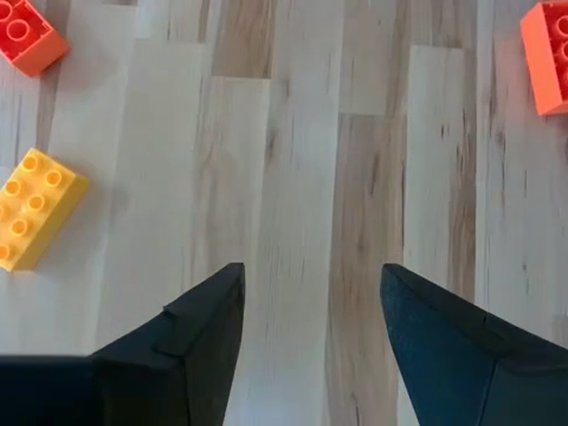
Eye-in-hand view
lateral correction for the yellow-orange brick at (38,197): left
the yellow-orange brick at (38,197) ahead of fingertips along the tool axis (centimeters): 10.6
